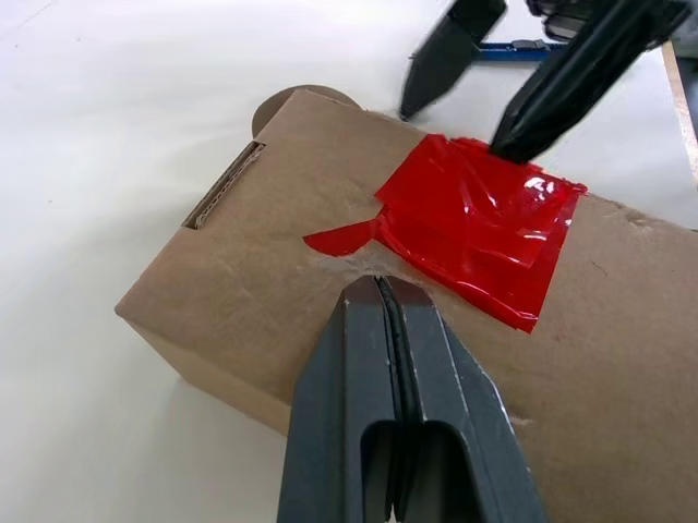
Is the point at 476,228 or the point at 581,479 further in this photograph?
the point at 476,228

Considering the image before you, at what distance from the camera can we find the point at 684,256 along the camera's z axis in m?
0.119

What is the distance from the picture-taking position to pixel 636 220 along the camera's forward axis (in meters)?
0.126

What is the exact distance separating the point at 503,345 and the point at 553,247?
0.118 feet

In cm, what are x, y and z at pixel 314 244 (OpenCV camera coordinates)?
(-0.9, -0.5, 11.7)

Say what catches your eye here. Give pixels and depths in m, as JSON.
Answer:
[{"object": "wrinkled red tape", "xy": [477, 223], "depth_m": 0.122}]

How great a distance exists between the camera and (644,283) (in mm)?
114

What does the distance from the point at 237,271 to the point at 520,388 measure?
74 millimetres

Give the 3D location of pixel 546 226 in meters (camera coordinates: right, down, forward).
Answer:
(0.057, -0.011, 0.123)

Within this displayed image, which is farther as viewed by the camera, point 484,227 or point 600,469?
point 484,227

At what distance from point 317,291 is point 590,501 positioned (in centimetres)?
7.3

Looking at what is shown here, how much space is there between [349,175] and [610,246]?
0.252ft

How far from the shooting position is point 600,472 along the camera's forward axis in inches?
3.46

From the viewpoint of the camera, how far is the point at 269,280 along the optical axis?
0.361 ft

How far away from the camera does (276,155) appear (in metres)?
0.134

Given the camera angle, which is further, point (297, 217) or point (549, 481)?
point (297, 217)

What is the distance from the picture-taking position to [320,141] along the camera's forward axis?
13.8 centimetres

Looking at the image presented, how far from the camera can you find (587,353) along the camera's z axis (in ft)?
0.336
